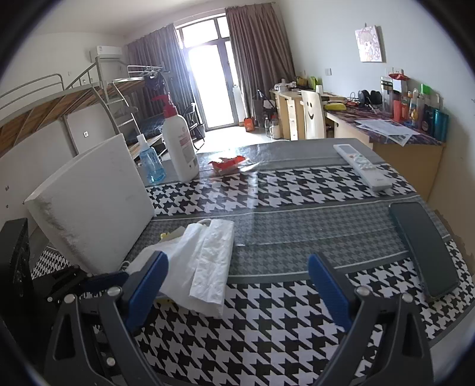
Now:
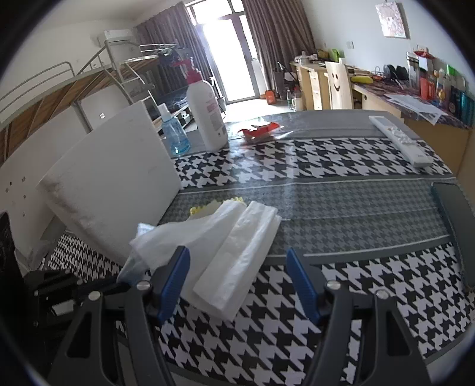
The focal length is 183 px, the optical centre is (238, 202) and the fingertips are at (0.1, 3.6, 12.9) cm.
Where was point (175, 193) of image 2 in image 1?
[149, 219]
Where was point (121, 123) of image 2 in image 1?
[104, 155]
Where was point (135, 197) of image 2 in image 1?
[113, 221]
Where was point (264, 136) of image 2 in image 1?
[231, 169]
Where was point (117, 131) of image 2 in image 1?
[100, 161]
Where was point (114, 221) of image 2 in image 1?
[95, 240]
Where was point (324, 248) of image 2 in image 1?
[274, 269]
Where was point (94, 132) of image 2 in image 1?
[81, 161]
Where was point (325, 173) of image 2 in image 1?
[282, 203]
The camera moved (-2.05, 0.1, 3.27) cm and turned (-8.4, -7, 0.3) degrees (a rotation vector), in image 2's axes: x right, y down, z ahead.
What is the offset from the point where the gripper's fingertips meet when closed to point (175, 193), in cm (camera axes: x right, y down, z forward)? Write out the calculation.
Same point in image 1: (149, 219)
Lens distortion: small
Without the rotation = (149, 219) rotated by (8.4, 7, -0.3) degrees = (175, 192)
Shift in y = 192 - 193 = -1 px, too small to triangulate
Depth by eye ≈ 28.4 cm
Right of the camera ≈ -10.1 cm
Down from the camera ≈ -1.5 cm
Offset = (right, down, depth) - fingertips = (-10.1, -1.5, 28.4) - (0.1, 3.6, 12.9) = (-10.2, -5.1, 15.5) cm
If I closed now, would that point be between the fingertips? no
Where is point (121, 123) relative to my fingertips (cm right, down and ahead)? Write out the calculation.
Same point in image 1: (104, 155)
Lens distortion: too large to triangulate
Depth by eye ≈ 17.4 cm
Right of the camera ≈ -14.3 cm
Down from the camera ≈ -9.6 cm
Offset = (right, down, depth) - fingertips = (-14.3, -9.6, 17.4) - (0.1, 3.6, 12.9) = (-14.4, -13.2, 4.5) cm
If I closed now, would that point be between the fingertips? no
